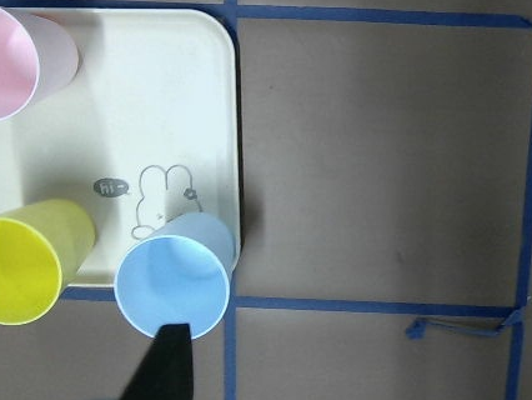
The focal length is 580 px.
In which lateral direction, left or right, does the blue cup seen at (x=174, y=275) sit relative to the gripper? left
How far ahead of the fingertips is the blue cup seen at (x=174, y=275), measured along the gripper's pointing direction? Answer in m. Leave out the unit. 0.283
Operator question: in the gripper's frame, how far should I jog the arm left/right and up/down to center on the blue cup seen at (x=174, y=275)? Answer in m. left 0.136 and down 0.091
